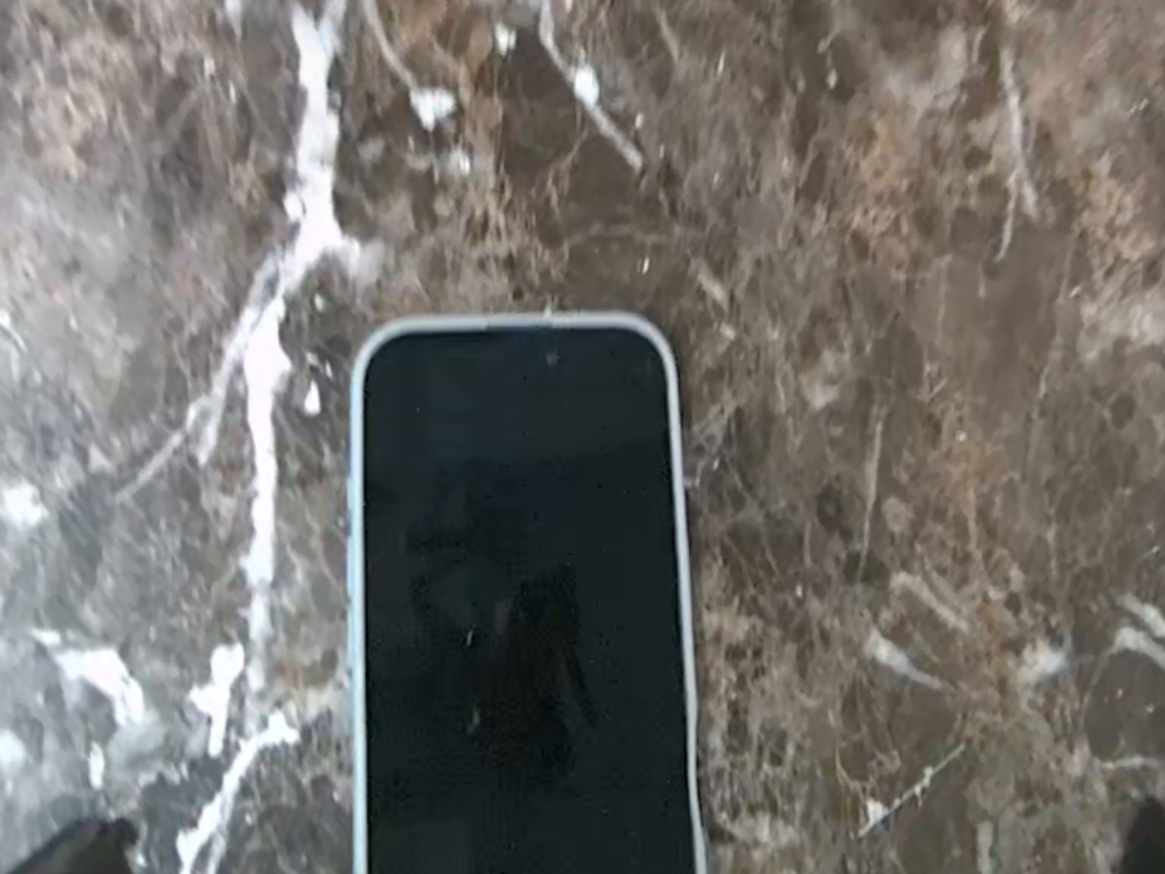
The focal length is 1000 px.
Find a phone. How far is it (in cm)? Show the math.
Pixel: (528, 815)
Edge pixels: (355, 721), (695, 713)
Apparent size = √((695 - 355)² + (721 - 713)²) = 340 px
Real size ≈ 7.4 cm
Distance = focal length · real size / apparent size = 1000 · 7.4 / 340 = 21.8 cm
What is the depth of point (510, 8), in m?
0.253
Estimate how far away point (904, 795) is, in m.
0.246
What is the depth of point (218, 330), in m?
0.222
